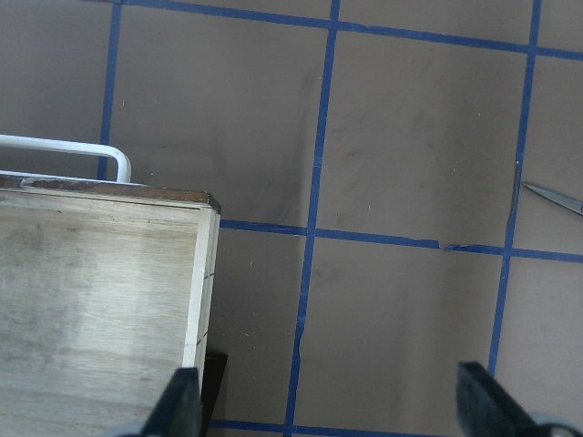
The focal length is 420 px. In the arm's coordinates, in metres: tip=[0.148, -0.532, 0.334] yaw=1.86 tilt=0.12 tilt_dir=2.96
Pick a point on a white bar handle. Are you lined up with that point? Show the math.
White bar handle: pixel (6, 140)
Spot straight below the gripper: (291, 269)
Offset right in the image ≈ -0.233 m
Offset up in the image ≈ 0.128 m
Image right, in the arm's axes = (cos(yaw), sin(yaw)) = (cos(1.86), sin(1.86)) = (-0.285, 0.958)
Image up, in the arm's axes = (-sin(yaw), cos(yaw)) = (-0.958, -0.285)
Move = offset right × image right + offset up × image up = -0.233 × (-0.285, 0.958) + 0.128 × (-0.958, -0.285) = (-0.056, -0.260) m
Target = tip + move = (0.148, -0.532) + (-0.056, -0.260) = (0.092, -0.792) m
Distance to move = √((-0.056)² + (-0.260)²) = 0.266 m
Lined up (within 0.02 m)? 0.266 ≥ 0.02, so no
